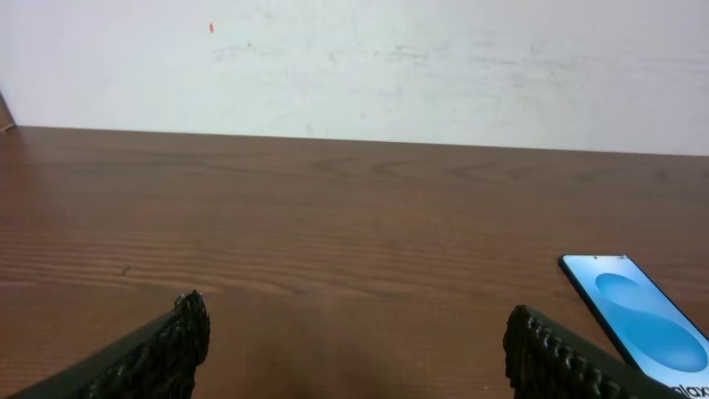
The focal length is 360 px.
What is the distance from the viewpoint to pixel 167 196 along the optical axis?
0.443m

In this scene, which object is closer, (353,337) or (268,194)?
(353,337)

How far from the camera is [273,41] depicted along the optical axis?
1.754 ft

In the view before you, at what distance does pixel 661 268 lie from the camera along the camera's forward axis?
14.67 inches

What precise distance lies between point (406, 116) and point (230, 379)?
1.526 feet

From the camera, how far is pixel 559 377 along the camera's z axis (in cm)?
7.3

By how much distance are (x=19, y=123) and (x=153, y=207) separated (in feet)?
1.325

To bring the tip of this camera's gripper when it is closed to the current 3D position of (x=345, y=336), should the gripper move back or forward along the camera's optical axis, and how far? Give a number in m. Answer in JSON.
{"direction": "forward", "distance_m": 0.191}

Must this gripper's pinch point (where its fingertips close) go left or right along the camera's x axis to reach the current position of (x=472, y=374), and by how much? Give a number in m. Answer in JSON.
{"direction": "right", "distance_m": 0.086}

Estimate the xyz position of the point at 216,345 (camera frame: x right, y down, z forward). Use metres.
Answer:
(-0.108, 0.111, 0.274)

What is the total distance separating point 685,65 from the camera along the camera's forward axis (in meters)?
0.556

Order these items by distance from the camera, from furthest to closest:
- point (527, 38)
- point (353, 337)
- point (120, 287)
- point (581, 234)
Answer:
point (527, 38)
point (581, 234)
point (120, 287)
point (353, 337)

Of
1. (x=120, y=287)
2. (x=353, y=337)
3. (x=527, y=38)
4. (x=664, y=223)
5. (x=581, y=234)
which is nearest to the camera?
(x=353, y=337)

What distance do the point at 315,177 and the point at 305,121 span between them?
0.470ft

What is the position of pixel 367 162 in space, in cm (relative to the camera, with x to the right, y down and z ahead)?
(1.5, -5.7, 54.8)

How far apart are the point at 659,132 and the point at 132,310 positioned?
2.628 feet

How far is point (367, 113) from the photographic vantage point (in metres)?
0.592

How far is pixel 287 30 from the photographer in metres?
0.527

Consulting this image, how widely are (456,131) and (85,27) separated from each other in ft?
1.947

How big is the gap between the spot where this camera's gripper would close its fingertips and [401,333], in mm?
213

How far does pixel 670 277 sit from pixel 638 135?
358 millimetres

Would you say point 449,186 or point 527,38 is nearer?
point 449,186

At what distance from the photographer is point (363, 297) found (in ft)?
1.055

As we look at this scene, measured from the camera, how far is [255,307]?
30.6 centimetres

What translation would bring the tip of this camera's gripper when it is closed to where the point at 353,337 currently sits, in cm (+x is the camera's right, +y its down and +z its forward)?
(-0.2, 7.6, 19.1)

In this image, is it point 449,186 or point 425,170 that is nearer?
point 449,186

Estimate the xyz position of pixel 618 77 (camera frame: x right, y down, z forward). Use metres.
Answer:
(0.414, -0.195, 0.563)
